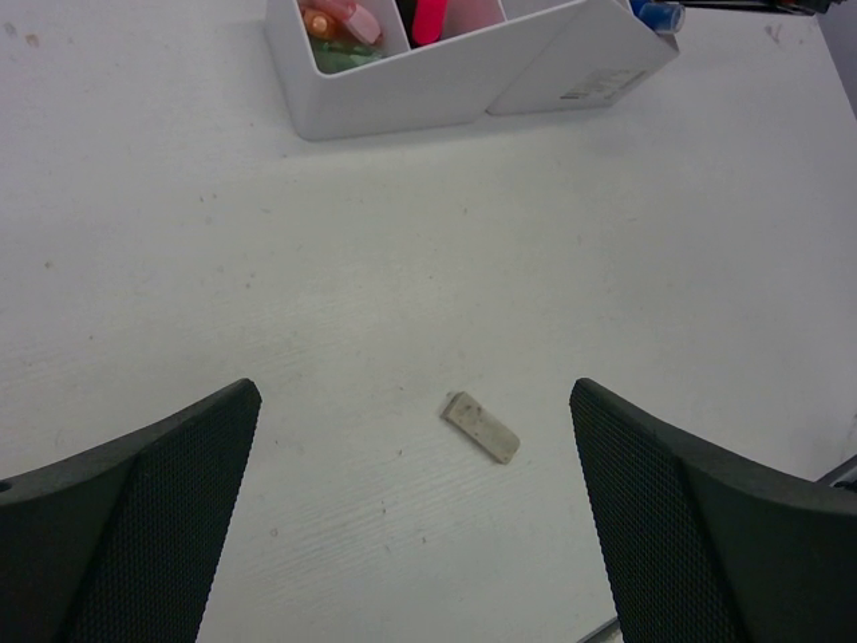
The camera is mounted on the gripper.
> Quick one: fingertip distance to the organiser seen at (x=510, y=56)? Roughly is fine.
approximately 26 cm
